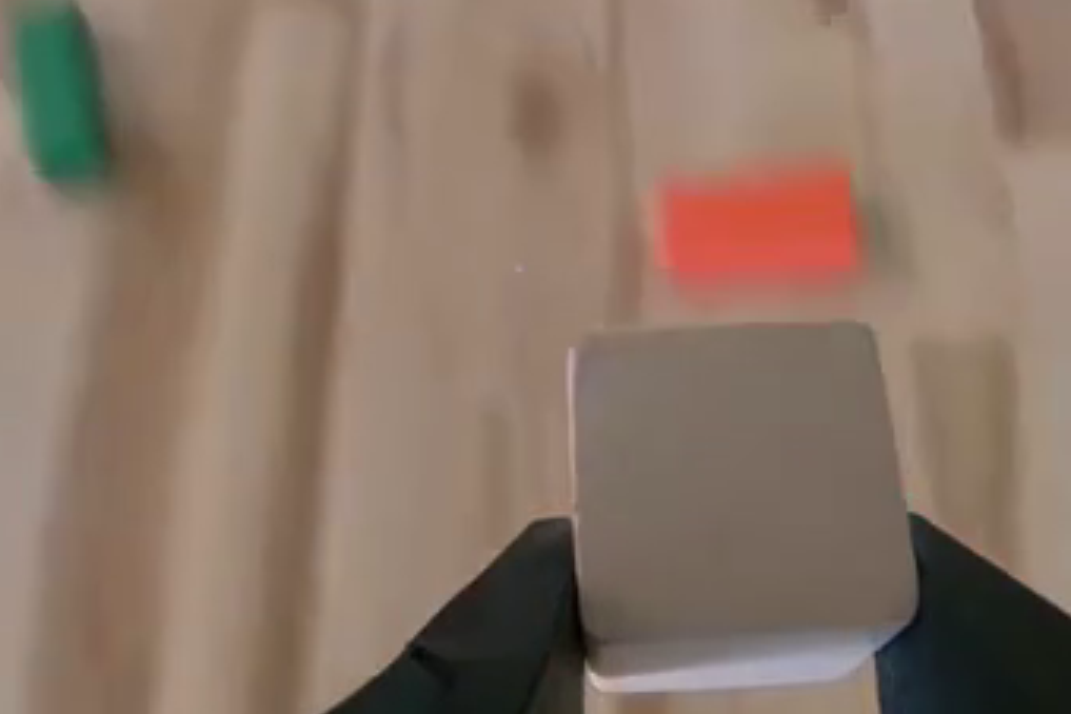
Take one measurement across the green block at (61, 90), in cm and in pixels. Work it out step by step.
True size ~ 2.8 cm
Opposite edges: (19, 96), (100, 85)
Size in the image = sqrt((100 - 19)**2 + (96 - 85)**2) = 82 px
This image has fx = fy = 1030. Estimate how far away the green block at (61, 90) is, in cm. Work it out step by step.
Depth = focal length * true size / size in the image = 1030 * 2.8 / 82 = 35.2 cm
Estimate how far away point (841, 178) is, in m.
0.325
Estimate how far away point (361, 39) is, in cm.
37.6
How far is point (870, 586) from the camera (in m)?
0.087
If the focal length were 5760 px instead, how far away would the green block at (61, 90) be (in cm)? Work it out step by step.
Depth = focal length * true size / size in the image = 5760 * 2.8 / 82 = 196.7 cm
